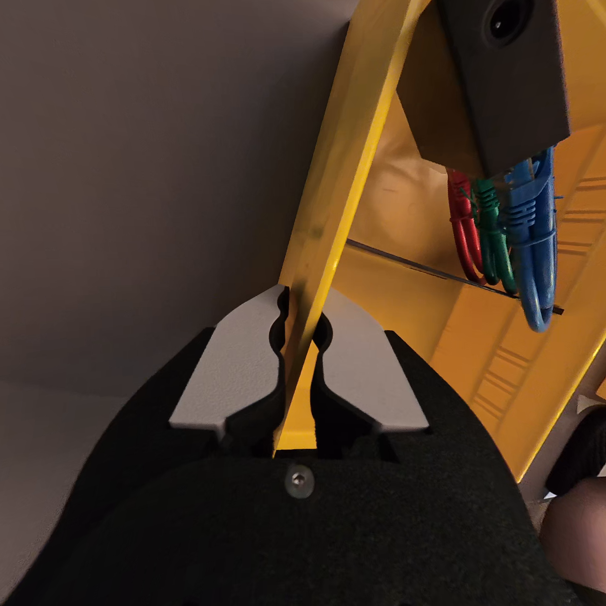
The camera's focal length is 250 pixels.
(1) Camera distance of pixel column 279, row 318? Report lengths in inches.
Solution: Roughly 3.9 inches.
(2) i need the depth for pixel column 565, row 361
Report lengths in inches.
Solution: Roughly 7.1 inches.
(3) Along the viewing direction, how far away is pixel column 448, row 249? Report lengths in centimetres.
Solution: Roughly 22.7 centimetres.
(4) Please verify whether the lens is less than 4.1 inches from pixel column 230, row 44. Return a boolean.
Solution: False
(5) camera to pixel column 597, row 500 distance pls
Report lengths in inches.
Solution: Roughly 17.2 inches.
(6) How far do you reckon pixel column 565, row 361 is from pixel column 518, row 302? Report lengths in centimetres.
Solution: Roughly 5.1 centimetres.
